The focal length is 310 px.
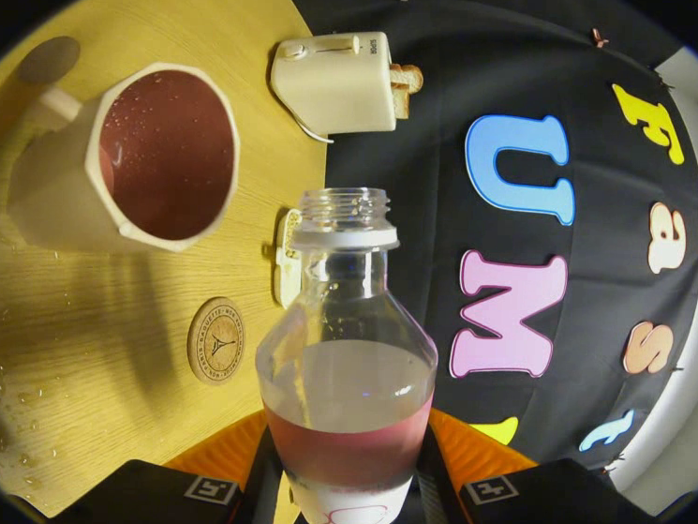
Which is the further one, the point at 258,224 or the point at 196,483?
the point at 258,224

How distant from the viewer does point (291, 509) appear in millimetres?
428

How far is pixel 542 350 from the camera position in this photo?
2.217 ft

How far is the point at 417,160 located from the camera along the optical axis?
0.716 m

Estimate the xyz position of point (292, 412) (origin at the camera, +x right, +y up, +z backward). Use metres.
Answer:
(-0.018, -0.052, -0.082)

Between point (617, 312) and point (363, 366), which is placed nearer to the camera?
point (363, 366)

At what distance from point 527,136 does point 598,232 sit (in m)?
0.356

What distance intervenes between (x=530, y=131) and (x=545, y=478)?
89.1cm

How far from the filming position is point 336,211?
0.085 metres

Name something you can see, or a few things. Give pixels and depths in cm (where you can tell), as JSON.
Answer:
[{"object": "cream toaster", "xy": [334, 82], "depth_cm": 35.7}, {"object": "cream-coloured ceramic cup", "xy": [123, 165], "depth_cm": 12.8}, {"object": "light wooden table", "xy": [29, 358]}, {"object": "clear plastic bottle", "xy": [348, 358]}, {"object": "small round cork coaster", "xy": [215, 340], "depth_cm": 24.9}]

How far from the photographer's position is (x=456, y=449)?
8.9 centimetres

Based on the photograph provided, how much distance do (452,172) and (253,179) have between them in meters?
0.518

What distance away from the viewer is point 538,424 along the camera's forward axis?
0.680 m

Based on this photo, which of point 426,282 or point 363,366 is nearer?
point 363,366

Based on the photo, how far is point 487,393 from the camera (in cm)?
70.5

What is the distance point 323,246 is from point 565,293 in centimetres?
82.1

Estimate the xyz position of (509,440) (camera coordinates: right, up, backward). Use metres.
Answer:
(0.494, -0.617, -0.695)

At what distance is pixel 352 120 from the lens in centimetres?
47.4
